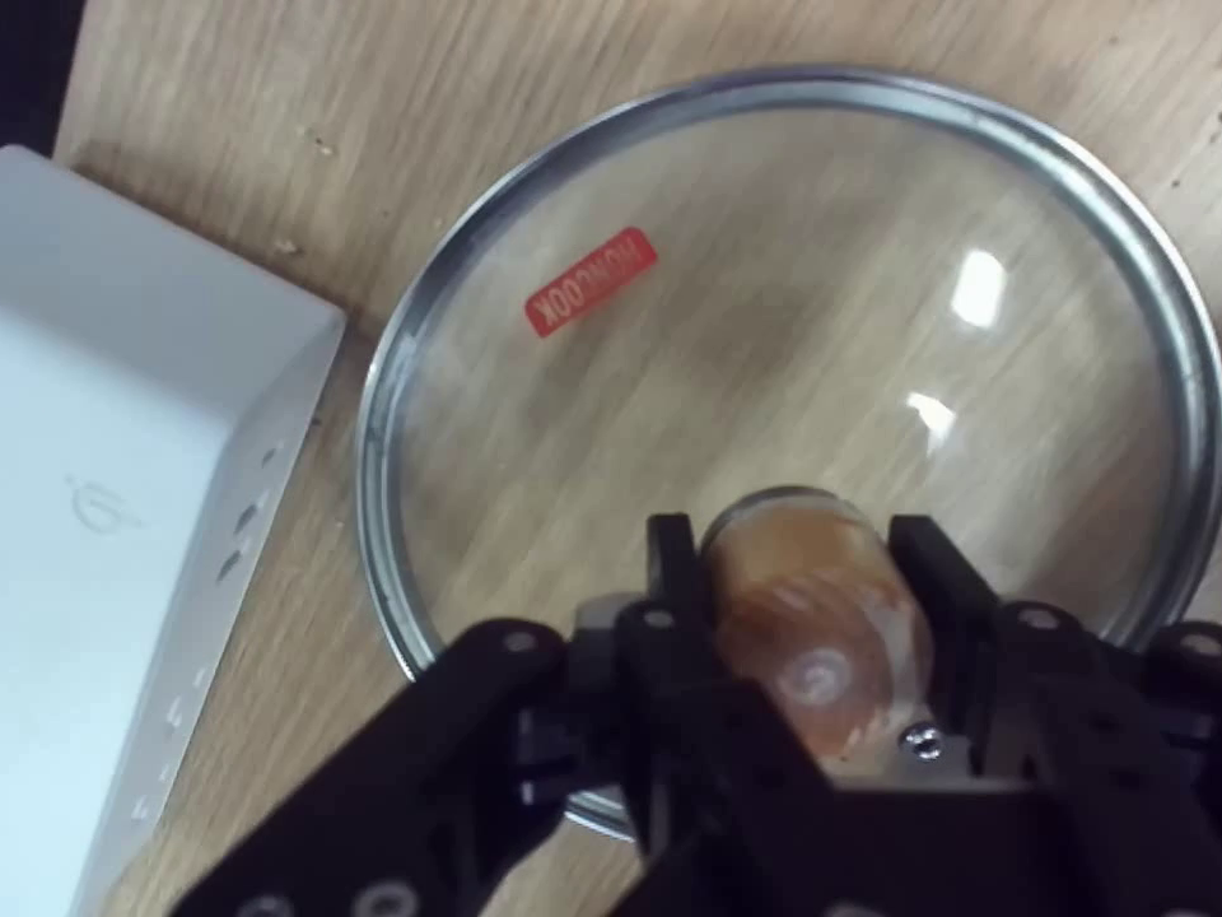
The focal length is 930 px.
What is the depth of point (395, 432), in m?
0.214
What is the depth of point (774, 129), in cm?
17.8
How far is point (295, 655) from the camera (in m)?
0.250
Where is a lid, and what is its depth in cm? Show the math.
Pixel: (814, 278)
Endpoints: (369, 381), (1214, 343)
Size in the image = √((1214 − 369)² + (381 − 343)²) = 846 px
Actual size ≈ 17.1 cm
Depth = focal length × actual size / size in the image = 930 × 17.1 / 846 = 18.8 cm
